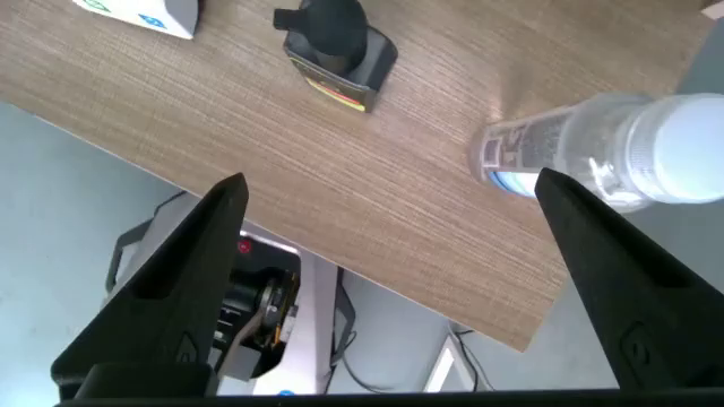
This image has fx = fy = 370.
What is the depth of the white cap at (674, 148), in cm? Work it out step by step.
Physical size ≈ 3.9 cm
Edge pixels: (674, 96), (674, 202)
Size in pixels = 202 − 96 = 106 px
Depth = focal length × physical size / size in pixels = 370 × 3.9 / 106 = 13.6 cm
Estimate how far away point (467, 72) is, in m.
0.320
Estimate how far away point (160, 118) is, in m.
0.322
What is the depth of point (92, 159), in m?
1.122
